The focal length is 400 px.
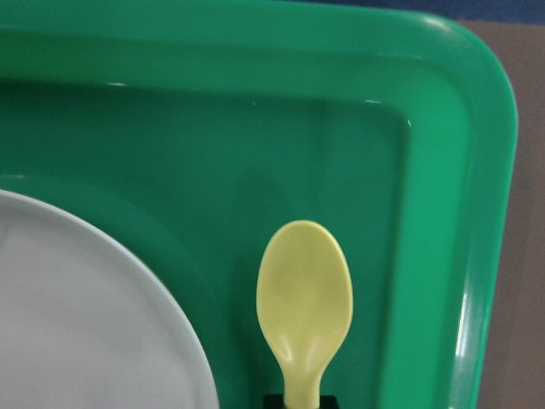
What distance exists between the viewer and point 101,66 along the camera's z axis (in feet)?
0.460

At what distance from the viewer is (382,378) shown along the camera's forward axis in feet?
0.563

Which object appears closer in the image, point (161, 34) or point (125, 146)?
point (161, 34)

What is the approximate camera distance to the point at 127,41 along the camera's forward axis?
0.415 ft

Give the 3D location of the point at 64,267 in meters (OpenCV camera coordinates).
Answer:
(-0.083, 0.024, 0.158)

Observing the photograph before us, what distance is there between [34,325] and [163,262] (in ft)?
0.195

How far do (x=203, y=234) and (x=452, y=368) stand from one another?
0.364ft

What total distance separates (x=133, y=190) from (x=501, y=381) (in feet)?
0.589

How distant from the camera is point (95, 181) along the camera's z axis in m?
0.158

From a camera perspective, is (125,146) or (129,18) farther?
(125,146)

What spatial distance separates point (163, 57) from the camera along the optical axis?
13.5 centimetres

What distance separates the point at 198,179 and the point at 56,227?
56 mm

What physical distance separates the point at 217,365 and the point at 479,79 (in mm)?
148

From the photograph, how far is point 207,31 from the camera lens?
4.84 inches

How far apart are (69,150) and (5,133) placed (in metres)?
0.025

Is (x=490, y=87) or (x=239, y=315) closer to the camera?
(x=490, y=87)

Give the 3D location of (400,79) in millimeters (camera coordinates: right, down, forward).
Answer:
(45, -44, 138)

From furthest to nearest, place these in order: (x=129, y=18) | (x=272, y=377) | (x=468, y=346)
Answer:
(x=272, y=377)
(x=468, y=346)
(x=129, y=18)

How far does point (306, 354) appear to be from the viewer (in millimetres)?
145

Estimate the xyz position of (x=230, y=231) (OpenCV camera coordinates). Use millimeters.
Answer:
(-17, 10, 162)

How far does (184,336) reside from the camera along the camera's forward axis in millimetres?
153

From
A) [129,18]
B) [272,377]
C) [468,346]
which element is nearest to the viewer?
[129,18]

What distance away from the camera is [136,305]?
160 mm
